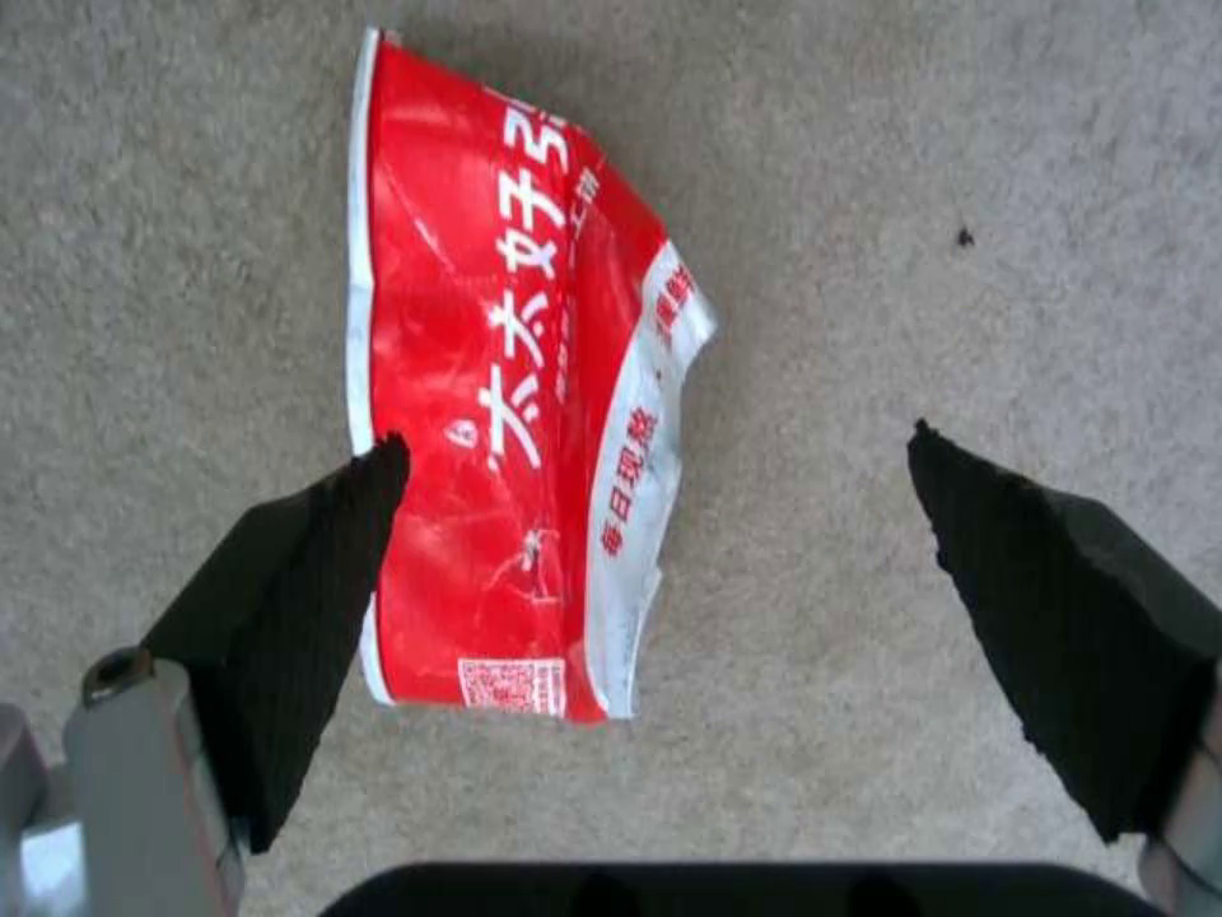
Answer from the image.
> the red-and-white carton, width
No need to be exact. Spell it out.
Ninety-seven millimetres
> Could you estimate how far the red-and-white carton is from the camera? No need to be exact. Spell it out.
One hundred eighty-six millimetres
